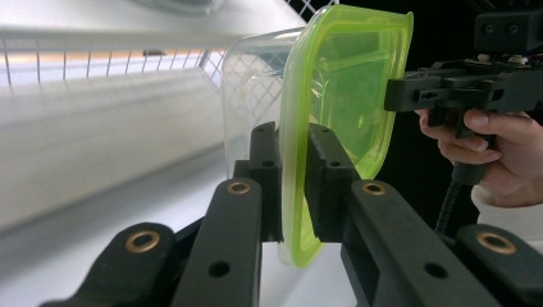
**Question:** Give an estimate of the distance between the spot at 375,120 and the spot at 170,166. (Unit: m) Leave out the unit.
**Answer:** 0.261

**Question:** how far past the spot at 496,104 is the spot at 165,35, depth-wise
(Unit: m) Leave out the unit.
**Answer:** 0.247

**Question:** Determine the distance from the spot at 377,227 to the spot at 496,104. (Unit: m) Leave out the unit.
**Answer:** 0.200

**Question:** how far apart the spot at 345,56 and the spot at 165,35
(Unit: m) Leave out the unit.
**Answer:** 0.367

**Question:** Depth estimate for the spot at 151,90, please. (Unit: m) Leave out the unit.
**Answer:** 0.404

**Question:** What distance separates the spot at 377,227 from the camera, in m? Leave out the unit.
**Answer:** 0.061

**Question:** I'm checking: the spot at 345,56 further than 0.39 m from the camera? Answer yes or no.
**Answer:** No

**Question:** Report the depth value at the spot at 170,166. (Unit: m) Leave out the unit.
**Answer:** 0.361

